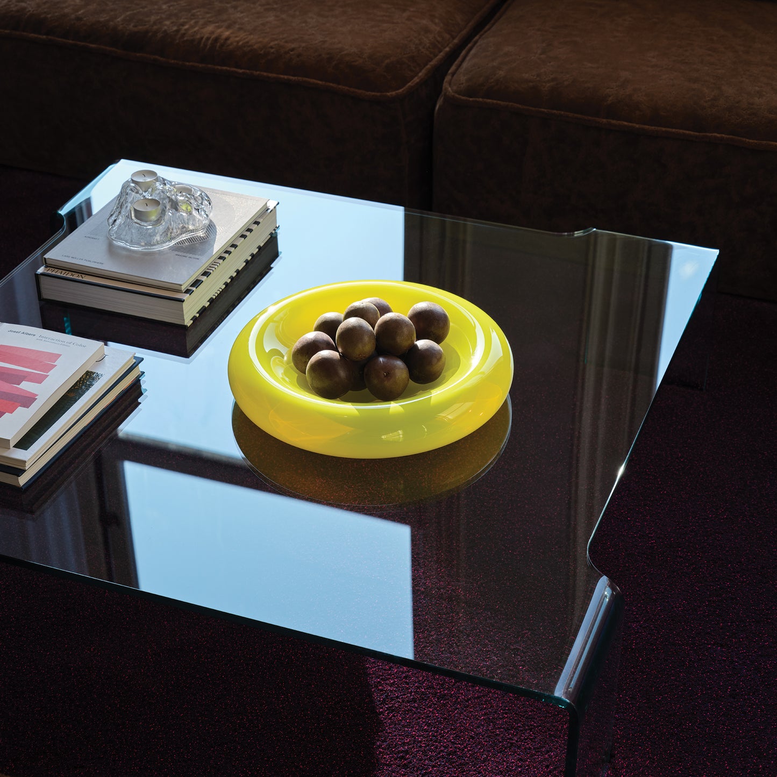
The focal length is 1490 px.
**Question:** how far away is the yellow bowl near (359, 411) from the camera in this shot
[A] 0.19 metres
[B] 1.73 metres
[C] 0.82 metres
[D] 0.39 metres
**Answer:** B

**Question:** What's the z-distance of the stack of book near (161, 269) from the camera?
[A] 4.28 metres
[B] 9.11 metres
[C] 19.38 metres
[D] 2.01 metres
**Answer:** D

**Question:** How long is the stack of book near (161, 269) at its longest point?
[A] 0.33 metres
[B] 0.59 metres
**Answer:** A

